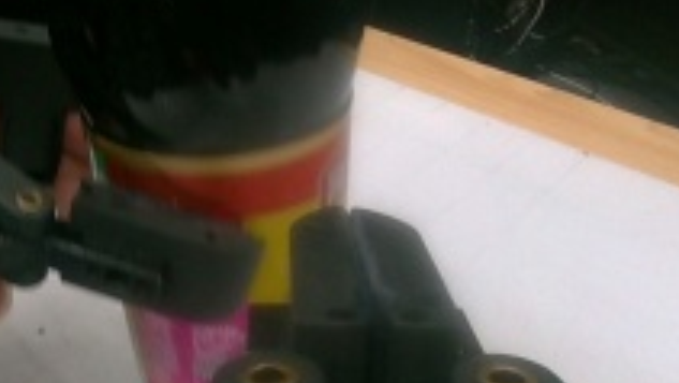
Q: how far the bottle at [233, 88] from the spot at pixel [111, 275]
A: 4.5 cm.
